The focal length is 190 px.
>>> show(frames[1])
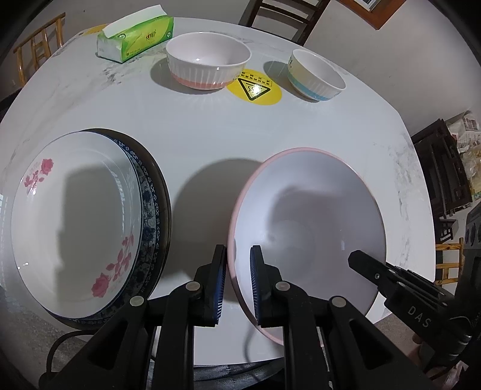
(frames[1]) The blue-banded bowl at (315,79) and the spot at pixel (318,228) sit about twenty-three centimetres from each other.
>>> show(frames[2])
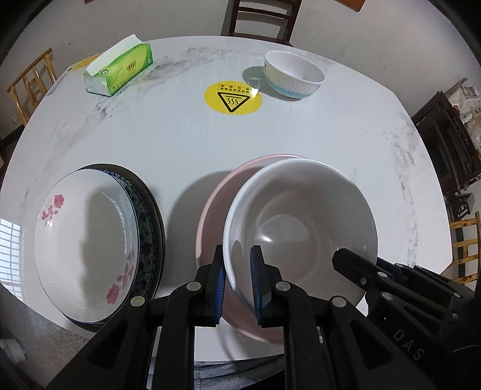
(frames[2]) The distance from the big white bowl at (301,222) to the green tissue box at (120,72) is thirty-nine centimetres.
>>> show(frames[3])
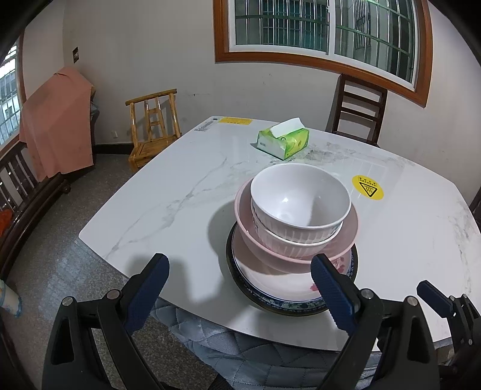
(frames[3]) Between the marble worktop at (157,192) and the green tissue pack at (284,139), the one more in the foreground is the marble worktop.
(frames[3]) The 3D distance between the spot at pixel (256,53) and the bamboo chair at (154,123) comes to ninety-one centimetres.
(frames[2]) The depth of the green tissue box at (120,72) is twenty-three centimetres.
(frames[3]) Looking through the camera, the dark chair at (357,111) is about ninety-one centimetres away.
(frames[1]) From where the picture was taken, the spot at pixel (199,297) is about seven centimetres away.
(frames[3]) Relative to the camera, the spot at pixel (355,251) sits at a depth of twenty-four centimetres.
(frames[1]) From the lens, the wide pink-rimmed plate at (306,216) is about nineteen centimetres away.
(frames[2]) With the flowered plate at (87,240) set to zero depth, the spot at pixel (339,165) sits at ten centimetres.
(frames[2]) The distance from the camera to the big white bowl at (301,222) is sixteen centimetres.
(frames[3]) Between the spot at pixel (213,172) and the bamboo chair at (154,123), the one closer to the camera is the spot at pixel (213,172).
